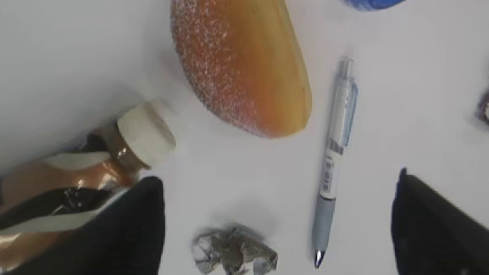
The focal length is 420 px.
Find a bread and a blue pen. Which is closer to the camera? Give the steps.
Bread: at (236, 43), depth ≈ 19.5 cm
Blue pen: at (345, 97), depth ≈ 27.1 cm
Comparison: 19.5 < 27.1
Answer: bread
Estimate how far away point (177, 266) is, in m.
0.282
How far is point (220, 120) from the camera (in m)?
0.265
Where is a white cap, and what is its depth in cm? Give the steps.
Pixel: (146, 132)
Endpoints: (129, 110), (163, 157)
Size in pixels = √((163 - 129)² + (157 - 110)²) = 58 px
Physical size ≈ 3.2 cm
Depth = focal length × physical size / size in pixels = 420 × 3.2 / 58 = 23.2 cm
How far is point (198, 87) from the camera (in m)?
0.205
